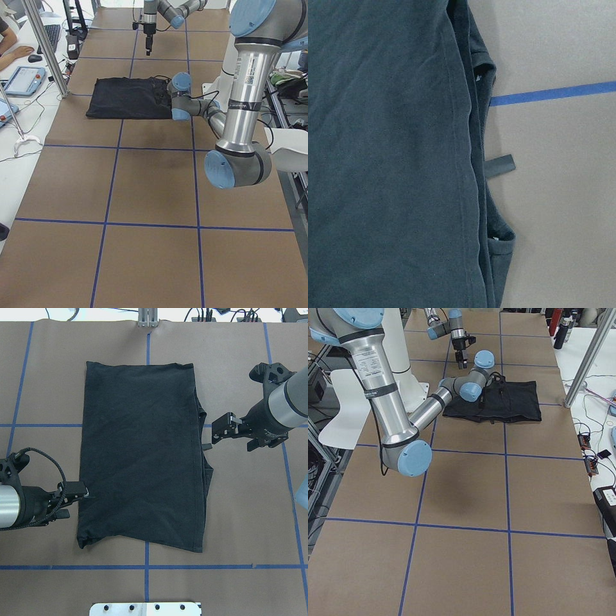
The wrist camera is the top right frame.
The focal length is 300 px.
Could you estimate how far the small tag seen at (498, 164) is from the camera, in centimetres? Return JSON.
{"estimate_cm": 31.0}
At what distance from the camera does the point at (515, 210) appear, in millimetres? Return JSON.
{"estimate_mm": 308}
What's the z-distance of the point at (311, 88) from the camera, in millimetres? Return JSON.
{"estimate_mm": 378}
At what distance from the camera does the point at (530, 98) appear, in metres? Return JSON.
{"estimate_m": 0.302}
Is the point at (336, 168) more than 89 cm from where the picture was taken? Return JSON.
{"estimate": false}
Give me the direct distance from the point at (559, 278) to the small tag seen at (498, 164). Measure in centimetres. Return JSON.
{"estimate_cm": 12.6}
